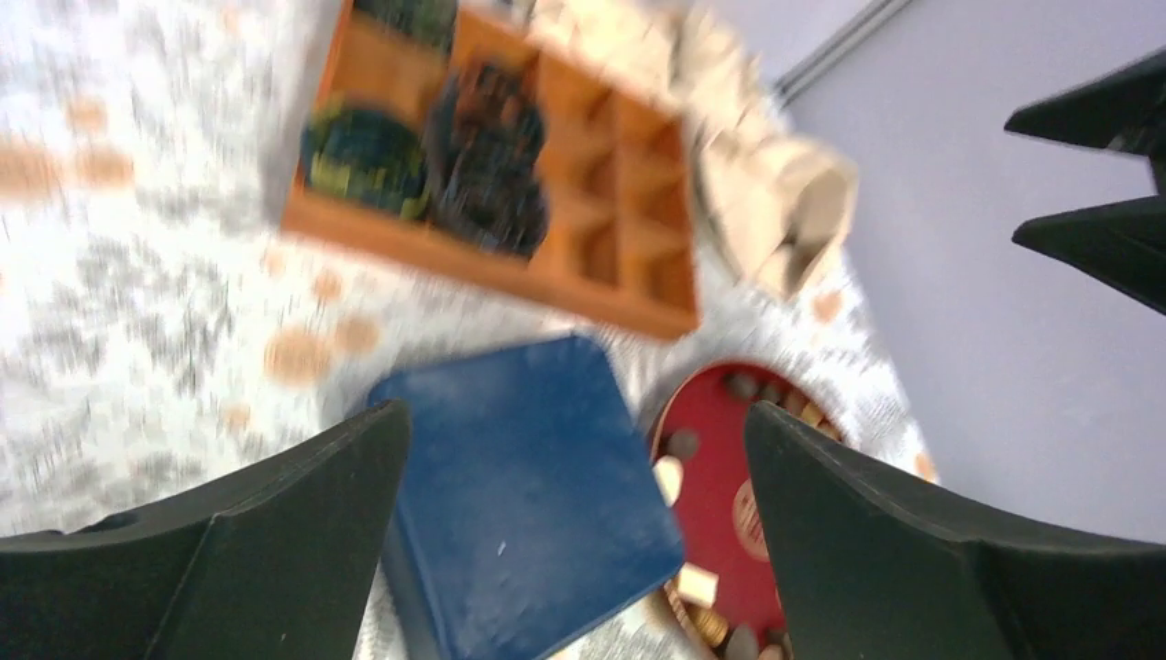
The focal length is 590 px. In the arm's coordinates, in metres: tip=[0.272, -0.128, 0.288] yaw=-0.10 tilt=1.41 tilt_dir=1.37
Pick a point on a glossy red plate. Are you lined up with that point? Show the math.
Glossy red plate: at (714, 508)
Spot straight below the gripper: (344, 555)
Offset right in the image ≈ 0.303 m
Offset up in the image ≈ 0.064 m
Image right, in the arm's axes = (cos(yaw), sin(yaw)) = (cos(-0.10), sin(-0.10)) = (0.995, -0.100)
Image up, in the arm's axes = (-sin(yaw), cos(yaw)) = (0.100, 0.995)
Move = offset right × image right + offset up × image up = 0.303 × (0.995, -0.100) + 0.064 × (0.100, 0.995) = (0.308, 0.033) m
Target = tip + move = (0.272, -0.128) + (0.308, 0.033) = (0.580, -0.095) m
Distance to move = √(0.308² + 0.033²) = 0.310 m
Lined up (within 0.02 m)? 0.310 ≥ 0.02, so no
